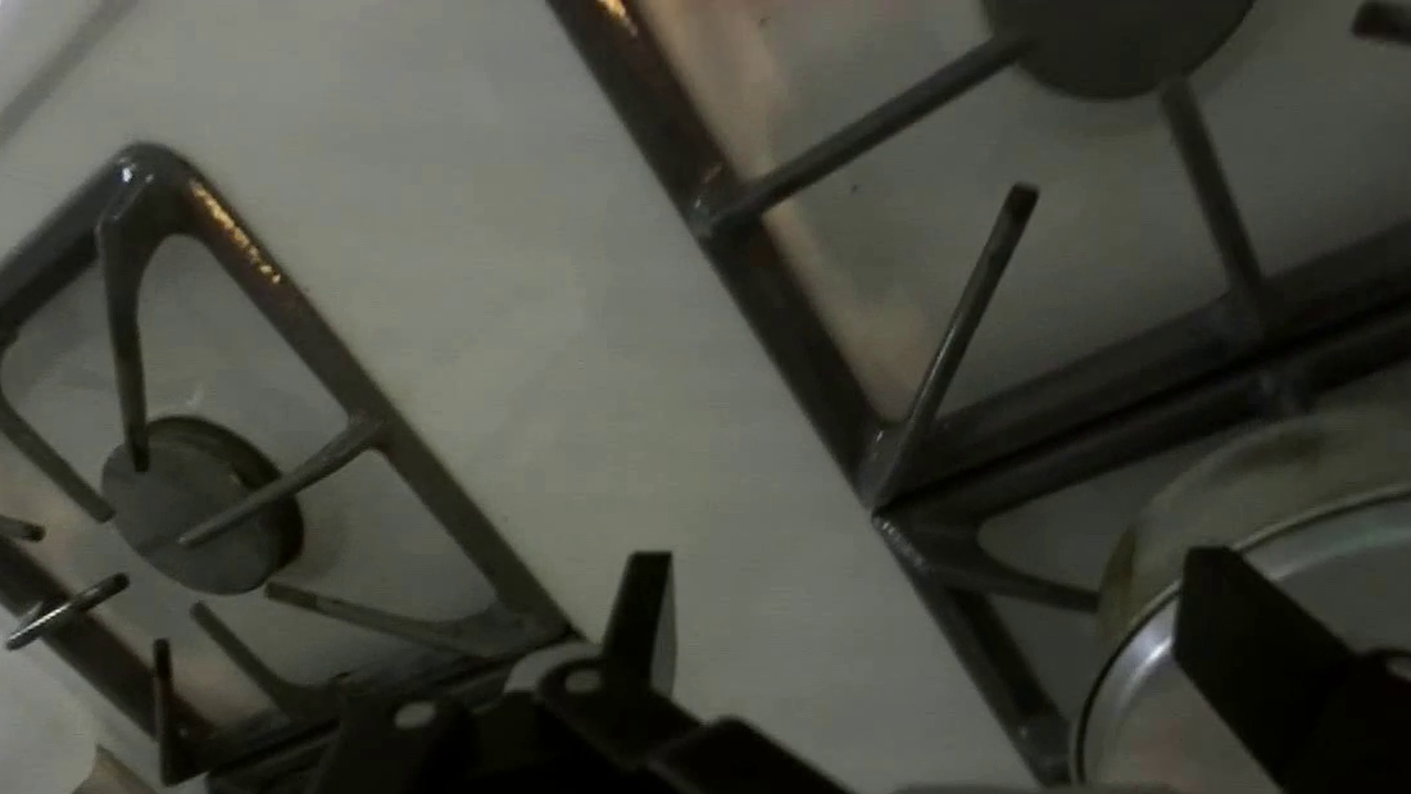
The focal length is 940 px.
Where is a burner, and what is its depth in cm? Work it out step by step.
Location: (212, 470)
Endpoints: (148, 440), (263, 581)
Span in the image = √((263 - 148)² + (581 - 440)²) = 182 px
Physical span ≈ 7.7 cm
Depth = focal length × physical span / span in the image = 940 × 7.7 / 182 = 39.8 cm
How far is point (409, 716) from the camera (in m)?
0.105
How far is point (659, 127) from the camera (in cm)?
27.7
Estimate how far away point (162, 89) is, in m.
0.302
